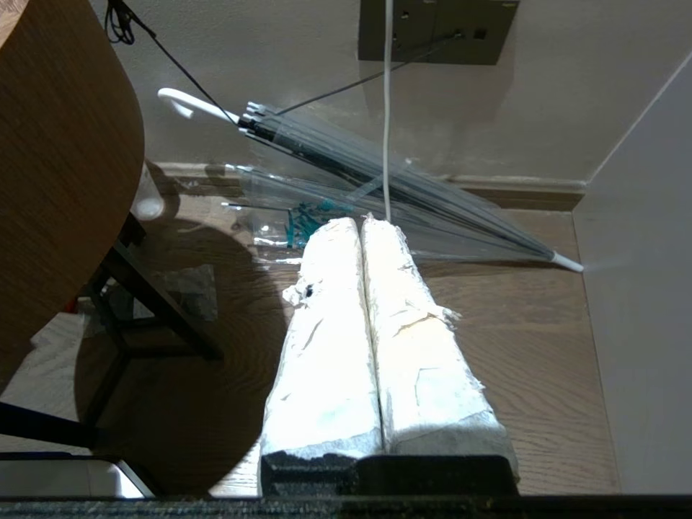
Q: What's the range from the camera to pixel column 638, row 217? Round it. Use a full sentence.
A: Pixel column 638, row 217 is at a depth of 0.66 m.
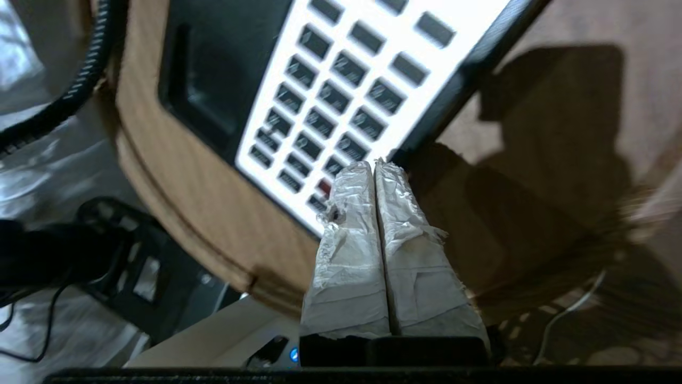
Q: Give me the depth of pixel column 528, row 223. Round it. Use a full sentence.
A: Looking through the camera, pixel column 528, row 223 is about 0.17 m away.
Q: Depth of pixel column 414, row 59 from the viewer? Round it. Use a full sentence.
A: Pixel column 414, row 59 has a depth from the camera of 0.13 m.
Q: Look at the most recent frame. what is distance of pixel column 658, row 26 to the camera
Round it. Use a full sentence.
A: Seen from the camera, pixel column 658, row 26 lies at a depth of 0.13 m.
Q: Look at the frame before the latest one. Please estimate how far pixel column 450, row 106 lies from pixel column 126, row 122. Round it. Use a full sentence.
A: The 3D distance between pixel column 450, row 106 and pixel column 126, row 122 comes to 0.46 m.
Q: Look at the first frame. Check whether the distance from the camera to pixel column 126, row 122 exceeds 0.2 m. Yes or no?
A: yes
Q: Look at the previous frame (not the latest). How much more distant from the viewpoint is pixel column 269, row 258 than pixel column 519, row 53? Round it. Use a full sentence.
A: Relative to pixel column 519, row 53, pixel column 269, row 258 is further back by 0.23 m.
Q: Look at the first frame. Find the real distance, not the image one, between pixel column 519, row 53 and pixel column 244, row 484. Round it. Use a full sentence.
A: A straight line from pixel column 519, row 53 to pixel column 244, row 484 would be 0.68 m long.
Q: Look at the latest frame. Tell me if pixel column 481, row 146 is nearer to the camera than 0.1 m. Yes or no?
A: no
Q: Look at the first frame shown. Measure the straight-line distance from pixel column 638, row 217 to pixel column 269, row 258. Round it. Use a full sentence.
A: The distance separating pixel column 638, row 217 and pixel column 269, row 258 is roughly 0.56 m.
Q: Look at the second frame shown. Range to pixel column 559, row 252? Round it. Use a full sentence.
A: Pixel column 559, row 252 lies at roughly 0.17 m from the camera.
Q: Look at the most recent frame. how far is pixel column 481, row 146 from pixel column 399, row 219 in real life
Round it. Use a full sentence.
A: The direct distance between pixel column 399, row 219 and pixel column 481, row 146 works out to 0.10 m.
